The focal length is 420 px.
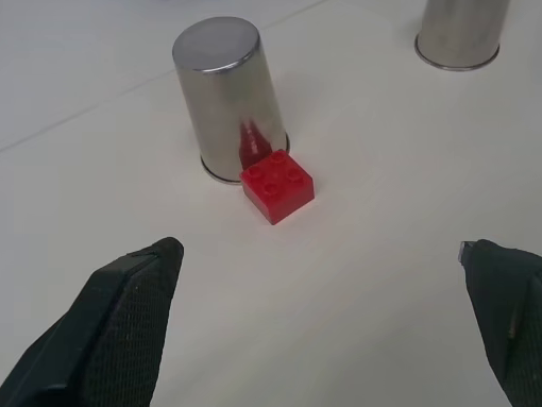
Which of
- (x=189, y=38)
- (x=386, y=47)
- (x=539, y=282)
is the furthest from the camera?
(x=386, y=47)

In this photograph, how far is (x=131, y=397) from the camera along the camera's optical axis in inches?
2.80

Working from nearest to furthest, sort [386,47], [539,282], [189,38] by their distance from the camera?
[539,282] → [189,38] → [386,47]

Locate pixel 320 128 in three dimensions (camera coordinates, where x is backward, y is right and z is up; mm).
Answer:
(-283, 33, 51)

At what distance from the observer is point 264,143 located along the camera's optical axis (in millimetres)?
253

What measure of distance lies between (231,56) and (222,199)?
0.09m

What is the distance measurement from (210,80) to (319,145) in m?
0.09

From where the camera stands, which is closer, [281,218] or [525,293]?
[525,293]

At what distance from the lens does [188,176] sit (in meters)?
0.28

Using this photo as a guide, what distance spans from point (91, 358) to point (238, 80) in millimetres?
180

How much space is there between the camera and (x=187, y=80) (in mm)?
222

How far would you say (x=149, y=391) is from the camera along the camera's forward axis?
3.15 inches

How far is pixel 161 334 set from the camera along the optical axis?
0.09 m

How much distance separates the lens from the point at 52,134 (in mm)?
325

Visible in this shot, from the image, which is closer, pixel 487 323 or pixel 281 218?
pixel 487 323

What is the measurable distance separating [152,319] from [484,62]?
0.989ft

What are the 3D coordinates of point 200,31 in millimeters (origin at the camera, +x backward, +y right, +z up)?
(-227, -37, 92)

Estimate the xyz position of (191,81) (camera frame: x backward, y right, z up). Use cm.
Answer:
(-22.0, -4.1, 6.3)

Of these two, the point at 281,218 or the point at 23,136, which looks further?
the point at 23,136

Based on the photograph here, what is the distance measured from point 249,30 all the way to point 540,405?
206 mm

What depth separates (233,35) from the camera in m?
0.22

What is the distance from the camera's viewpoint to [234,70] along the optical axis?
212 millimetres

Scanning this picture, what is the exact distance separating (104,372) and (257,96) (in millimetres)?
189
